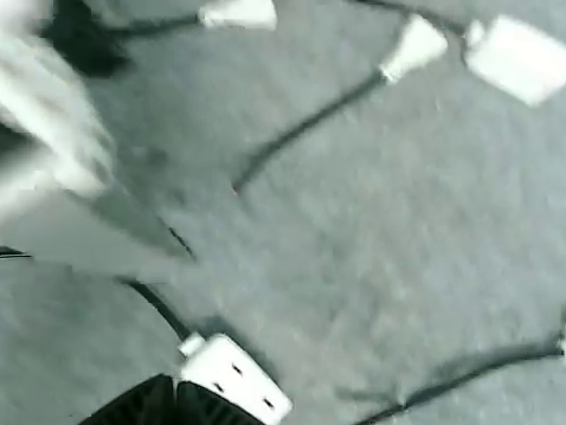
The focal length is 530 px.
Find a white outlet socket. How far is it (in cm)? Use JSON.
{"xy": [235, 380], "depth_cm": 24.4}
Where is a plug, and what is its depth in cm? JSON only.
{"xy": [415, 45], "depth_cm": 29.5}
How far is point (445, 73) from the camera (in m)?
0.310
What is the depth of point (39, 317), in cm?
25.8
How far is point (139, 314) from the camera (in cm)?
26.4
